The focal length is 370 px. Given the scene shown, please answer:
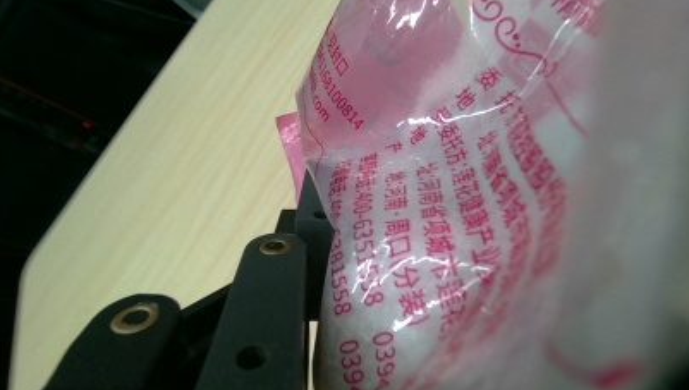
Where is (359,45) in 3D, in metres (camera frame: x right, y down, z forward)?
(0.004, -0.043, 0.107)

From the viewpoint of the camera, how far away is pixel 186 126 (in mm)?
321

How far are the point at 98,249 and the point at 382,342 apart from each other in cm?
35.1

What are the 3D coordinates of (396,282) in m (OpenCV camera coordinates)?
(0.010, 0.017, 0.072)

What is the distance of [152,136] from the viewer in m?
0.360

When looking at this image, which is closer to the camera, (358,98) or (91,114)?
(358,98)

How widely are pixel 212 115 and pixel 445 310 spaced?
27.6 centimetres

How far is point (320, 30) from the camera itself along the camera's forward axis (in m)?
0.252

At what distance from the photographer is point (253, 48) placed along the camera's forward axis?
0.301 metres

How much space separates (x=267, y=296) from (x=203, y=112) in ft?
0.930

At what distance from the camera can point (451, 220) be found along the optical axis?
7.8cm

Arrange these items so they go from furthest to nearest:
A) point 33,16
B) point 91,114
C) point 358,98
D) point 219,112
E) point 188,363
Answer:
point 91,114 → point 33,16 → point 219,112 → point 358,98 → point 188,363

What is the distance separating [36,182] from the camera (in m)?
1.218

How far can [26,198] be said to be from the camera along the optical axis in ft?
3.917

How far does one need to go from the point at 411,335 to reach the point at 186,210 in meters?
0.239

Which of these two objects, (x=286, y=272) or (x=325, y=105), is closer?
(x=286, y=272)

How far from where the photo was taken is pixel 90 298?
31.0 centimetres

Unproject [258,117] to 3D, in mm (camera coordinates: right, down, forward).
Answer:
(-59, -53, 257)

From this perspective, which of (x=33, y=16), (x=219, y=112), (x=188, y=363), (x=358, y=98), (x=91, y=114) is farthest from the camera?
(x=91, y=114)

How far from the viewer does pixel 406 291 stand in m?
0.071

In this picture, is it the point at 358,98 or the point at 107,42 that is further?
the point at 107,42

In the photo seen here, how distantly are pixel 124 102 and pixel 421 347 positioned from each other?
174.7cm

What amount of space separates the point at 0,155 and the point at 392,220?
5.003ft
